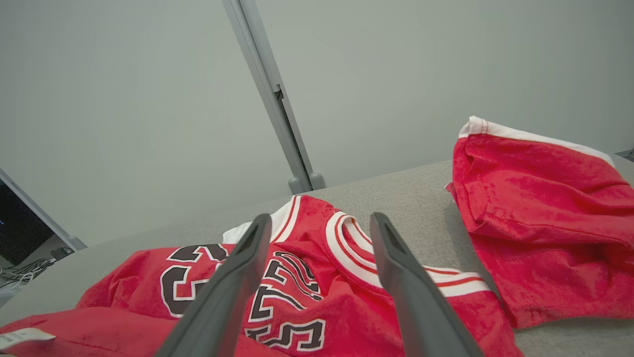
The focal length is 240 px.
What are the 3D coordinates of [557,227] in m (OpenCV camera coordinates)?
(0.152, 0.031, 0.150)

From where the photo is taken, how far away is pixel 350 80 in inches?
23.54

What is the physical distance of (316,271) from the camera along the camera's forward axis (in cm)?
23.2

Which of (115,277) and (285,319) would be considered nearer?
(285,319)

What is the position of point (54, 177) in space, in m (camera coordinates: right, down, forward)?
(-0.867, -0.003, 0.778)

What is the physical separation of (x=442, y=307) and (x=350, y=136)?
0.623 meters

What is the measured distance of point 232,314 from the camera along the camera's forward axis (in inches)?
2.67

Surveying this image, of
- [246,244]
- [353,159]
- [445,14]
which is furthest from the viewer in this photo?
[353,159]

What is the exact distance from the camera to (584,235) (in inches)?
5.56

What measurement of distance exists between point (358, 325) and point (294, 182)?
1.949 ft

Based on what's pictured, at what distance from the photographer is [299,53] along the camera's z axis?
0.576 metres

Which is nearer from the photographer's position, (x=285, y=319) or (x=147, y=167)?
(x=285, y=319)

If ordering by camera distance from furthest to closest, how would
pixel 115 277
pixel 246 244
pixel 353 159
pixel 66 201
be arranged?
pixel 66 201 → pixel 353 159 → pixel 115 277 → pixel 246 244

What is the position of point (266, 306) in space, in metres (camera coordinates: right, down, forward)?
(-0.036, 0.093, 0.178)

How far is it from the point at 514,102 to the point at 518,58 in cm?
10.4

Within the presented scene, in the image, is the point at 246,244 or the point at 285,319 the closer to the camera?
the point at 246,244

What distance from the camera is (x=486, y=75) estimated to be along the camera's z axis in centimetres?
57.0

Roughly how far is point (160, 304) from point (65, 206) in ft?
3.260

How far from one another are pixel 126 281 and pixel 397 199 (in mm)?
302

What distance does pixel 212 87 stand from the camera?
0.625 metres

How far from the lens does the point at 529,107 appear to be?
1.964ft

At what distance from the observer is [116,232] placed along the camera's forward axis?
897mm

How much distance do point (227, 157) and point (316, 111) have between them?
29.7 centimetres
